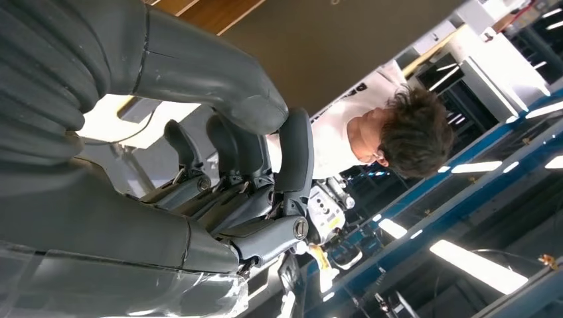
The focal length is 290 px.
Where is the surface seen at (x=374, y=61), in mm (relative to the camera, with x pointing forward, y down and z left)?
(319, -113, -105)

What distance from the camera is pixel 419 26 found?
318 mm

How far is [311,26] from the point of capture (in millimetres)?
357

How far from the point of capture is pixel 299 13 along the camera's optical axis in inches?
14.44

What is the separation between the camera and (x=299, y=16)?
0.366 metres

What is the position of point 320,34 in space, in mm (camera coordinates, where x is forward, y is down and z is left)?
(350, -158, -49)

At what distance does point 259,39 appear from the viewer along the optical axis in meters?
0.370

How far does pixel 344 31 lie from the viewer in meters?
0.342

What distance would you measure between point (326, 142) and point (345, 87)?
679mm

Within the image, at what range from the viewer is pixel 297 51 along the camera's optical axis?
351 millimetres

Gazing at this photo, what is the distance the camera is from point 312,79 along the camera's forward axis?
1.091 ft

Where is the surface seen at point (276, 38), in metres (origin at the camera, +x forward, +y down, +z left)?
(0.365, -0.159, 0.005)

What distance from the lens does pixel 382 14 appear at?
13.21 inches

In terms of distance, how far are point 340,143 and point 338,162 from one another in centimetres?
7.4
